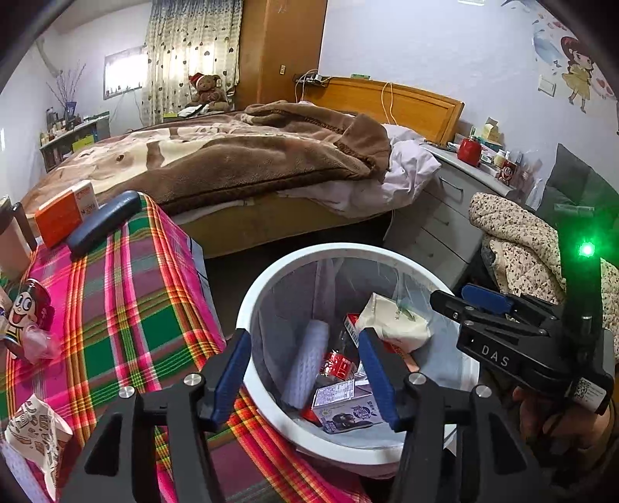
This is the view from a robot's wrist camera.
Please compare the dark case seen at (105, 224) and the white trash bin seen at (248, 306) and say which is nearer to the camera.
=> the white trash bin
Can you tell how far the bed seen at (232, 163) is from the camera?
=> 561 millimeters
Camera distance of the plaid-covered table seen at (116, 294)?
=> 191 millimeters
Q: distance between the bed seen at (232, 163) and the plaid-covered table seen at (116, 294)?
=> 484 millimeters
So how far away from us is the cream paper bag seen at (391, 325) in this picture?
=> 261 millimeters
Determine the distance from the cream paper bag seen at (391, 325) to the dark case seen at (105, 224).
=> 417 millimeters
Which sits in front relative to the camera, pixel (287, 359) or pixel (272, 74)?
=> pixel (287, 359)
